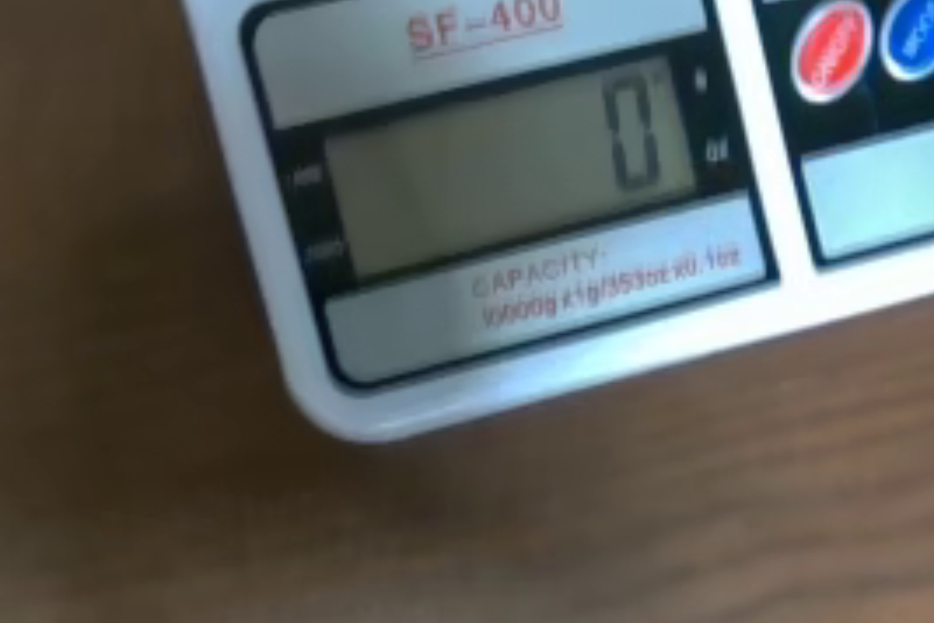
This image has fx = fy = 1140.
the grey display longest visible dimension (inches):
2.0
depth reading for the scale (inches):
6.4
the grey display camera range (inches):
6.3
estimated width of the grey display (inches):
0.8
